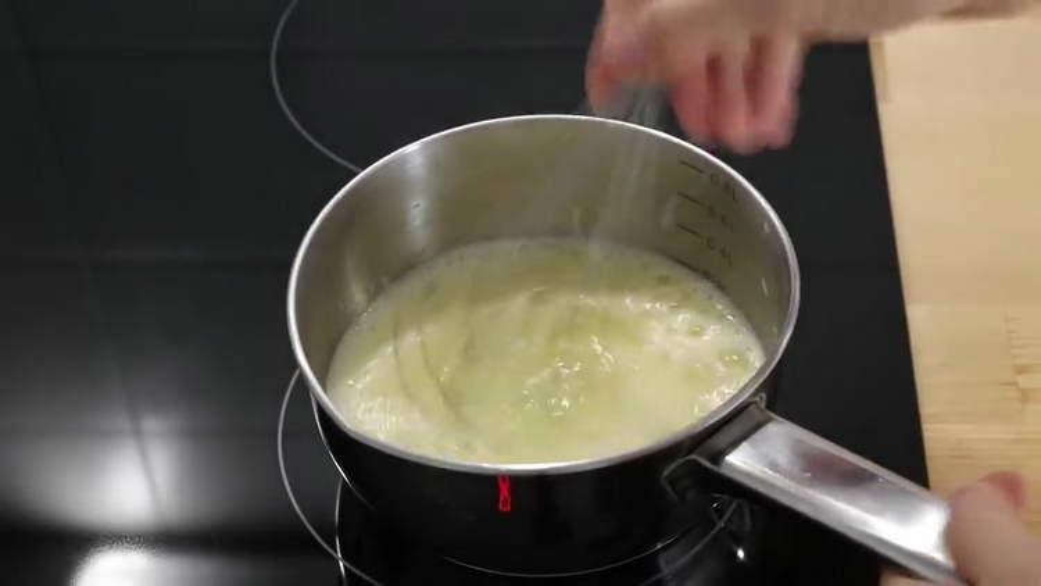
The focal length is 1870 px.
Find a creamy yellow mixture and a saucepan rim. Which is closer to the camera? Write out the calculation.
Creamy yellow mixture: at (539, 352), depth ≈ 67.9 cm
Saucepan rim: at (557, 464), depth ≈ 54.1 cm
Depths: 54.1 < 67.9
Closer to the camera: saucepan rim
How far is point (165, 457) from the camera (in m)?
0.65
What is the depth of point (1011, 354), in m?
0.67
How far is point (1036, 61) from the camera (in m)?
0.77
